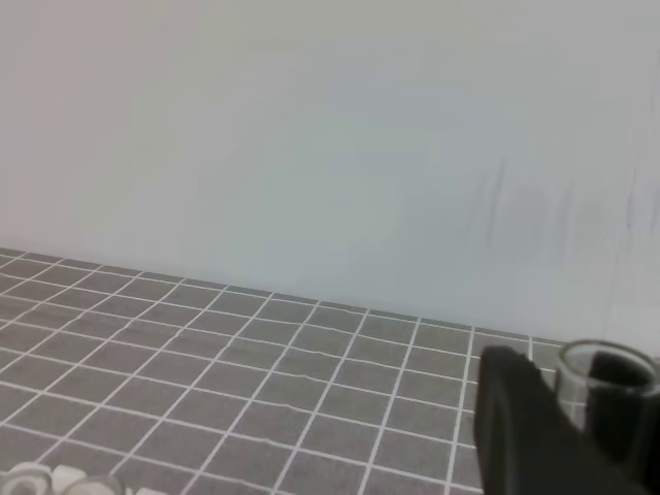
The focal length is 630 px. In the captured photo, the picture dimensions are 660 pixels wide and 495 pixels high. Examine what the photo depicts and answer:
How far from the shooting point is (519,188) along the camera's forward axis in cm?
50.5

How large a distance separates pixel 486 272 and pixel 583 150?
0.415 ft

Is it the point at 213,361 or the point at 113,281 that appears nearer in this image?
the point at 213,361

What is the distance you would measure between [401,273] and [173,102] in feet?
0.84

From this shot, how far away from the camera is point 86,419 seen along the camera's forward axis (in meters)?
0.42

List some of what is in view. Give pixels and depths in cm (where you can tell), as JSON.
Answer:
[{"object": "plain pale wall", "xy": [310, 135], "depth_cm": 53.8}, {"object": "slim clear glass test tube", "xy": [598, 374]}]

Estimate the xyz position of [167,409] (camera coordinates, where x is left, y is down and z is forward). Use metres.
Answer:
(0.104, 0.100, 0.435)

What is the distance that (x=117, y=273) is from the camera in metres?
0.64

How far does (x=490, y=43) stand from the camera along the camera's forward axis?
1.528 ft

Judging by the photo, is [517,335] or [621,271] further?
[517,335]

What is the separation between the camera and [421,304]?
573 millimetres

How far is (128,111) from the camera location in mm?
583

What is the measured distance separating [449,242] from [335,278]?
113 millimetres

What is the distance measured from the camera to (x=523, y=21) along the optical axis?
17.85 inches

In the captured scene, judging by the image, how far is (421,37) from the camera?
1.569 feet

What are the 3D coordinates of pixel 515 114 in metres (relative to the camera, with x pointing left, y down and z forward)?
(-0.150, -0.115, 0.482)

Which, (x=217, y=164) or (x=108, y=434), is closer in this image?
(x=108, y=434)

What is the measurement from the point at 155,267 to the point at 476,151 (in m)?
0.34
